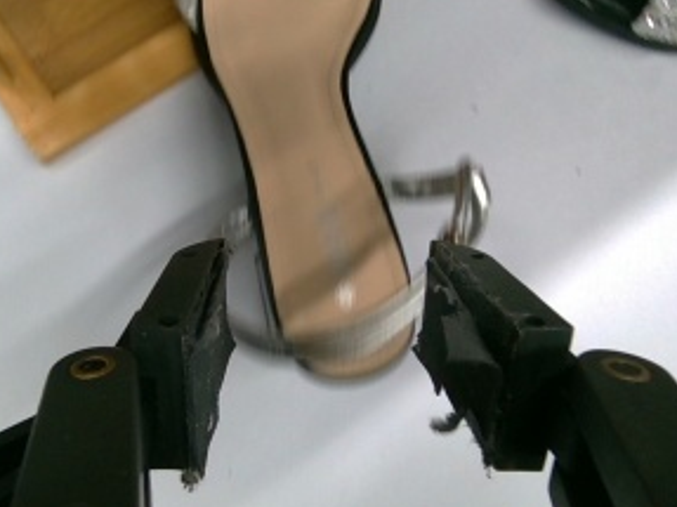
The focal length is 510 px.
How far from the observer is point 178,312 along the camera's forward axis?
0.073 metres

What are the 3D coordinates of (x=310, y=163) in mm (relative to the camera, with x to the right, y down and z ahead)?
(-12, -35, 203)

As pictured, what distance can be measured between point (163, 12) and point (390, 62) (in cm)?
11.0

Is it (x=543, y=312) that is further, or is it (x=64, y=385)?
(x=543, y=312)

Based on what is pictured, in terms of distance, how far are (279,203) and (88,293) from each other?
0.316 ft

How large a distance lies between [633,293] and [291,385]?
0.174m

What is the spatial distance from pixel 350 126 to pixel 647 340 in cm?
18.2

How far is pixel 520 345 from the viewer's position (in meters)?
0.076

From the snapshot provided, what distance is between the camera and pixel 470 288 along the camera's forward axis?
0.295 feet

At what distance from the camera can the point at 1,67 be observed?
0.210 m

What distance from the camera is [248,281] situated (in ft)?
0.754

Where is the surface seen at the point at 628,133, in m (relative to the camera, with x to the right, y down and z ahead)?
(0.146, -0.061, 0.276)

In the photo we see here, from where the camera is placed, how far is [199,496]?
21.6 centimetres

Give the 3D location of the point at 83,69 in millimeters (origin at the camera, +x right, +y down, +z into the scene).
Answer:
(-115, -83, 221)

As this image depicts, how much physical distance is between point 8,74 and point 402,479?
0.826 feet

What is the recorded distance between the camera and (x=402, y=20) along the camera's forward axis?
26.0cm

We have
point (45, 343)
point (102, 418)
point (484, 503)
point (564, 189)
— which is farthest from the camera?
point (564, 189)

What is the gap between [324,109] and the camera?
0.207 meters

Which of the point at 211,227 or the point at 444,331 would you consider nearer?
the point at 444,331

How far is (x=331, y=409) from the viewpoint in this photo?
231 millimetres

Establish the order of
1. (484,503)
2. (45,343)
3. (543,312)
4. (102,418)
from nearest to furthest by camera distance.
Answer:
(102,418)
(543,312)
(45,343)
(484,503)

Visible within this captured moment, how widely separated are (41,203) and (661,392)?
23.1cm

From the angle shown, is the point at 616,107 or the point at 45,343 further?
the point at 616,107
